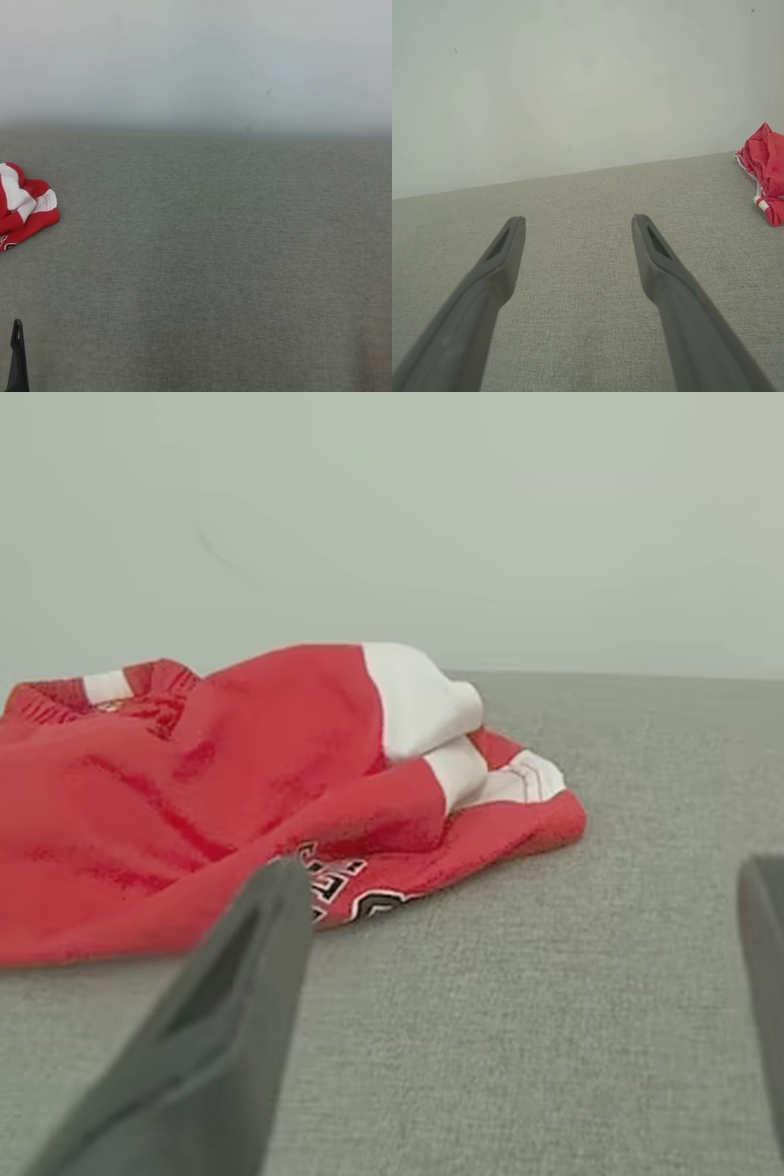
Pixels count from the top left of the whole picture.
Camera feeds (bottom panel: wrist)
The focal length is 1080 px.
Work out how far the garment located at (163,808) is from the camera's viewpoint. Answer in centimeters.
Around 35.2 cm.

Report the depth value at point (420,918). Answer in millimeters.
Around 326 mm.

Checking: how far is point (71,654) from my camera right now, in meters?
Around 0.743 m.

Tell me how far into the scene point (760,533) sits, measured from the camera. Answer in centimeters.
Around 61.0 cm.

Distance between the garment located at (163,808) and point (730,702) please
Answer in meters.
Around 0.241 m.

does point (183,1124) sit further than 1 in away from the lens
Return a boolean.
True

